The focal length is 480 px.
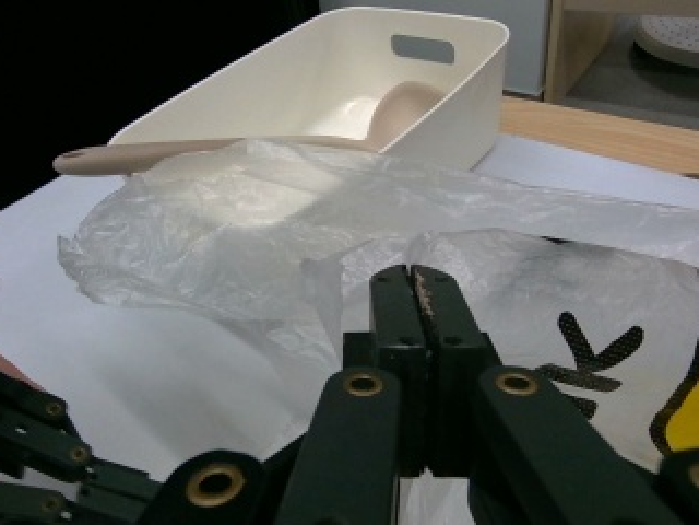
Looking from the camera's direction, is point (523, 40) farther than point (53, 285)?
Yes

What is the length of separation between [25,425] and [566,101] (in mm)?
1704

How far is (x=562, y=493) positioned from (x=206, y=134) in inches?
16.05

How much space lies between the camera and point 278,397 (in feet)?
0.923

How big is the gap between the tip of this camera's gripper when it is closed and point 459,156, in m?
0.267

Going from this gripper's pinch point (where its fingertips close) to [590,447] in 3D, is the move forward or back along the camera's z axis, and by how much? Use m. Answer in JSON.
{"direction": "back", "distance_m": 0.058}

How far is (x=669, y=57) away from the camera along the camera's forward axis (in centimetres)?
149.9

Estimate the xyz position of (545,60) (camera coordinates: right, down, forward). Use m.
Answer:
(0.586, -0.605, 1.398)

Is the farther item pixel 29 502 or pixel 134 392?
pixel 134 392

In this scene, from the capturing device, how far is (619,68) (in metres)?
1.610

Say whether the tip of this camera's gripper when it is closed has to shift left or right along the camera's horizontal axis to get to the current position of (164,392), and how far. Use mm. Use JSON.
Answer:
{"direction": "left", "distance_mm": 127}

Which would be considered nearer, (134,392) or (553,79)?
(134,392)

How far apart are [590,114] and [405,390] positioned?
46.5 centimetres

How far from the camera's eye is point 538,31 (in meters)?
1.351

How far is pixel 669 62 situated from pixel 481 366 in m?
1.980

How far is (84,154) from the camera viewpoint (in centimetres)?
29.0

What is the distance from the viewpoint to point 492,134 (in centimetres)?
38.9

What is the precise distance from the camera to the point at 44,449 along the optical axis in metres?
0.186

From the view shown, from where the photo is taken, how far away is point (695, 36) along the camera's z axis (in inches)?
58.30

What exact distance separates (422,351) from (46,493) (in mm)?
175

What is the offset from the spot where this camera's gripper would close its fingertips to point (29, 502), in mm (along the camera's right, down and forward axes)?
(-127, 80, 62)

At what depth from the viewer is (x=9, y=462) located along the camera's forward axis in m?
0.194

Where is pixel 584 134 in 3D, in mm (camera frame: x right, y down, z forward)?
(218, -118, 432)

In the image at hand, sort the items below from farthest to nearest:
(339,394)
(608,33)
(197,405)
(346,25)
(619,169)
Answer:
(608,33), (346,25), (619,169), (197,405), (339,394)

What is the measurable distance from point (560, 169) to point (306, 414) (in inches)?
10.70

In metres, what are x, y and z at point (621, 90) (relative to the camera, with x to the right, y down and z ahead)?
(0.892, -0.563, 1.523)

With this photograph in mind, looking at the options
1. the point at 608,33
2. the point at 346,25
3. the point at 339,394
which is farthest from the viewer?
the point at 608,33
